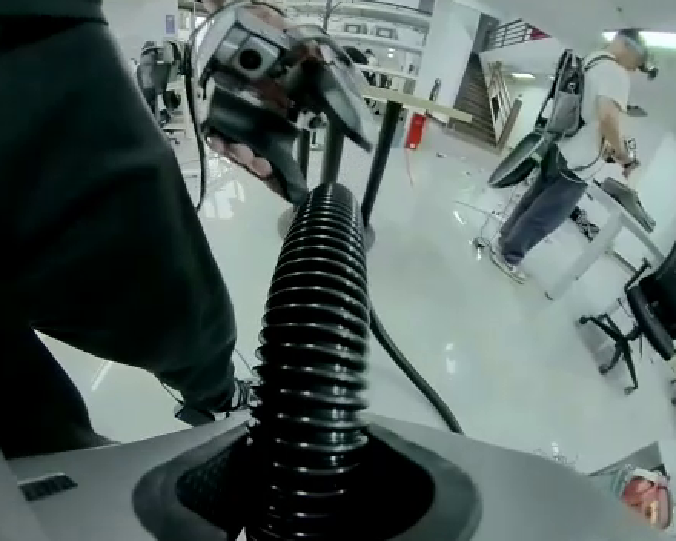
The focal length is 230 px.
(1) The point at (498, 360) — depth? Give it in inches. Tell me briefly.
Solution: The point at (498, 360) lies at roughly 35.5 in from the camera.
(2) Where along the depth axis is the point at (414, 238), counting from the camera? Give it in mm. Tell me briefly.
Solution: The estimated depth of the point at (414, 238) from the camera is 1457 mm.
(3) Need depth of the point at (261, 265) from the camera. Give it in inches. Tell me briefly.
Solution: The point at (261, 265) is at a depth of 41.4 in.
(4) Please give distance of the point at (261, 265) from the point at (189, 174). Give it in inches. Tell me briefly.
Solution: Going straight from the point at (261, 265) to the point at (189, 174) covers 52.9 in.
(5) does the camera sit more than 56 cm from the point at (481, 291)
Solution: yep
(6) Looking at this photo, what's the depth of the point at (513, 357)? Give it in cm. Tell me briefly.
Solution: The camera is separated from the point at (513, 357) by 92.7 cm.
